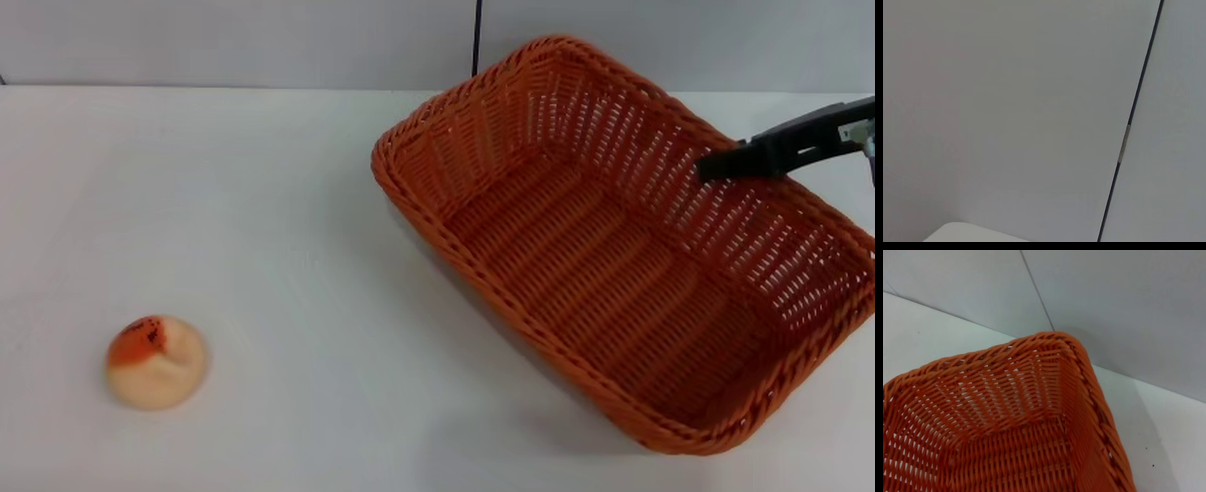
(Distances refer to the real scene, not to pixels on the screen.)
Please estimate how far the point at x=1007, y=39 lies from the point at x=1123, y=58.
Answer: 129 mm.
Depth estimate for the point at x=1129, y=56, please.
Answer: 393 mm.
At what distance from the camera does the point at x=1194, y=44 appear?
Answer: 384 mm.
